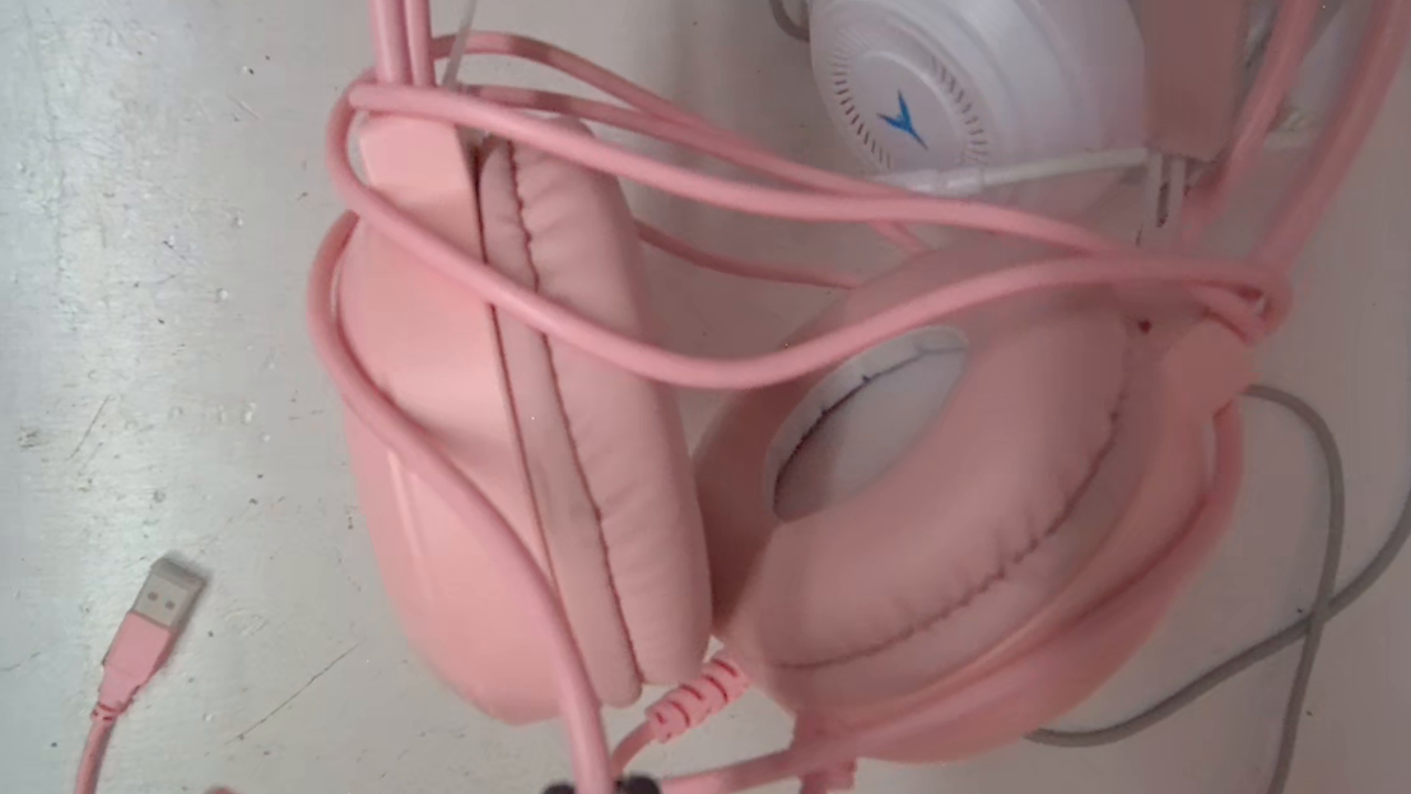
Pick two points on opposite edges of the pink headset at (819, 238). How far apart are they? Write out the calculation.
Real span: about 16.1 cm
Endpoints: (334, 184), (1288, 291)
Span in pixels = sqrt((1288 - 334)^2 + (291 - 184)^2) = 960 px
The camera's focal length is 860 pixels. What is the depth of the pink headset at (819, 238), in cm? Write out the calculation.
Distance from the camera = focal length * real span / span in pixels = 860 * 16.1 / 960 = 14.4 cm
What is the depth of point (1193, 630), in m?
0.316
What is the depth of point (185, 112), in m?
0.265
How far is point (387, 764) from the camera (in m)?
0.284
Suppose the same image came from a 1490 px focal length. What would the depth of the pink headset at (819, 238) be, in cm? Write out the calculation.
Distance from the camera = focal length * real span / span in pixels = 1490 * 16.1 / 960 = 25.0 cm
